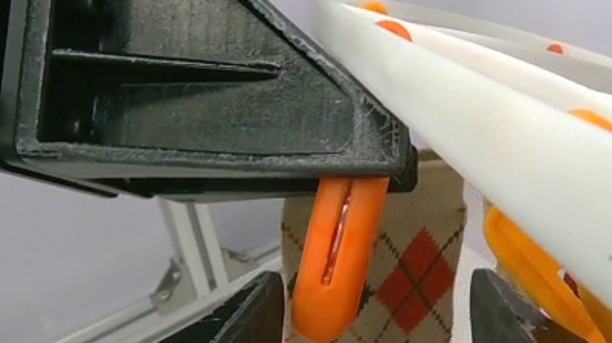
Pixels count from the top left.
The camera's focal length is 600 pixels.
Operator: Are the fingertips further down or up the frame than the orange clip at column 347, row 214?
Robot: down
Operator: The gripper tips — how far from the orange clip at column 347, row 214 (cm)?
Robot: 2.2cm
